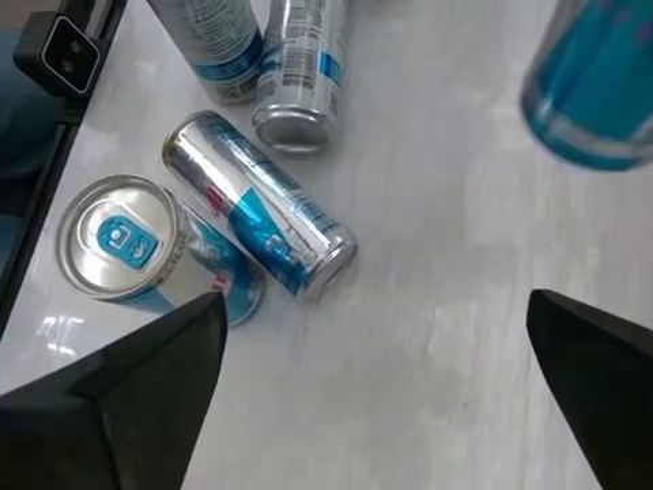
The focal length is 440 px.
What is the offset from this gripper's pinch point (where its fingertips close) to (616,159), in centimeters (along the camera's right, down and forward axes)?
(8.3, -4.6, 3.4)

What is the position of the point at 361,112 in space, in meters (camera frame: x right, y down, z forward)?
(0.026, -0.099, 0.329)

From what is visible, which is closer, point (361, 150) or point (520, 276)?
point (520, 276)

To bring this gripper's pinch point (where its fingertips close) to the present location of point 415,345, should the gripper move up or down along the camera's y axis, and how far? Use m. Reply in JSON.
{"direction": "down", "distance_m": 0.045}

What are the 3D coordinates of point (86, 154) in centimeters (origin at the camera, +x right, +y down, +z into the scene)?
(-18.9, -7.1, 35.1)

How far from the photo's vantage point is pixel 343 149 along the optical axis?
323 mm

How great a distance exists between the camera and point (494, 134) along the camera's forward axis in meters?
0.31

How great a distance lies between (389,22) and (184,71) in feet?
0.56

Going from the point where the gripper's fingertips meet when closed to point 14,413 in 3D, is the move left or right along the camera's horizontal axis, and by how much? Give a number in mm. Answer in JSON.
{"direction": "left", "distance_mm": 45}

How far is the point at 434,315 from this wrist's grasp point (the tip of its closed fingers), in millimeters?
184

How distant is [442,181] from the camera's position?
306 millimetres

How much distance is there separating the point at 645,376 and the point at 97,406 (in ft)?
0.27

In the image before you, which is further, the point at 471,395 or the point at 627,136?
the point at 471,395

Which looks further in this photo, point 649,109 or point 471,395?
point 471,395

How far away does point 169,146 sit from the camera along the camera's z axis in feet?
0.93

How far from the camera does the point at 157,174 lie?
0.34 metres

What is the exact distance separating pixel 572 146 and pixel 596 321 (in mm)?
85

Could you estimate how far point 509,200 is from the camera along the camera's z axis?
29.6 centimetres

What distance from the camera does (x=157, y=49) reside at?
1.213ft

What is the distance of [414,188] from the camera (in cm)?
30.7

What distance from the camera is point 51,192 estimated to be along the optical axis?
34.4 centimetres

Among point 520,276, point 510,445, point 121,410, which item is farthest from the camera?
point 520,276

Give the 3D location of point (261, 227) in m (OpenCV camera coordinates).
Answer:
(-0.038, -0.010, 0.261)

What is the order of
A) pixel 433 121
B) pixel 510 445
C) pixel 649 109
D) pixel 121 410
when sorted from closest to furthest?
pixel 121 410
pixel 649 109
pixel 510 445
pixel 433 121

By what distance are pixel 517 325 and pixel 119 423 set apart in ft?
0.85

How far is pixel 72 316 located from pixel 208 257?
17.1 cm

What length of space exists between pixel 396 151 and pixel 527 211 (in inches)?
3.86
